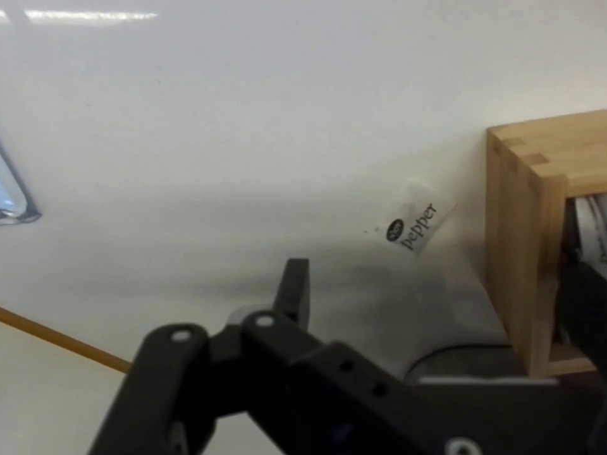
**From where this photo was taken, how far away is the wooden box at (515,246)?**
17.5 centimetres

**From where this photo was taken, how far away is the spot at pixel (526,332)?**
17.1 centimetres

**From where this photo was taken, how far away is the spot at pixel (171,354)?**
10.3 centimetres

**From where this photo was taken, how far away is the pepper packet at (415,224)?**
21.8 centimetres

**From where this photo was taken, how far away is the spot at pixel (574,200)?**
14.4 centimetres

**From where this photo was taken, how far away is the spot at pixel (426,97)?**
19.0 centimetres

